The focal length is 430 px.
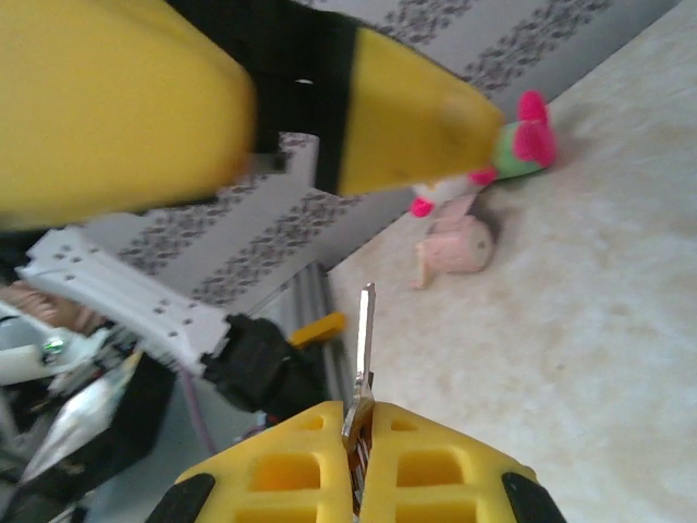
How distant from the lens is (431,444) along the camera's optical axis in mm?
73

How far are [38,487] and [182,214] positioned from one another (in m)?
0.503

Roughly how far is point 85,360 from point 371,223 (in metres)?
0.859

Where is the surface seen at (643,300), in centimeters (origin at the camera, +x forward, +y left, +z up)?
(34.6, -24.0, -2.8)

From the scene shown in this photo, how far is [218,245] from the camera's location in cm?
73.5

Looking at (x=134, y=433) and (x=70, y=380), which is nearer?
(x=134, y=433)

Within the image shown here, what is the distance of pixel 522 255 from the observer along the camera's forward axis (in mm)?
464

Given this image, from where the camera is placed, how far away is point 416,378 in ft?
1.457

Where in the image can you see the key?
(362,349)

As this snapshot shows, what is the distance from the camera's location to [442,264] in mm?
495

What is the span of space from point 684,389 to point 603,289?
0.108 m

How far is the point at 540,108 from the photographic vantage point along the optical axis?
1.723 ft

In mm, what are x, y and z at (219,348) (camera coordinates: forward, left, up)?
(425, 128, -81)

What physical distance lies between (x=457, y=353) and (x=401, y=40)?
0.458 meters

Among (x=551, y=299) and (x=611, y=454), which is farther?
(x=551, y=299)

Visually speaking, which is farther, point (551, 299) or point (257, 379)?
point (257, 379)

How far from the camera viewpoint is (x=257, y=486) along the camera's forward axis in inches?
2.66

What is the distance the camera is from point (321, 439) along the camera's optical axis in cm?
7.4
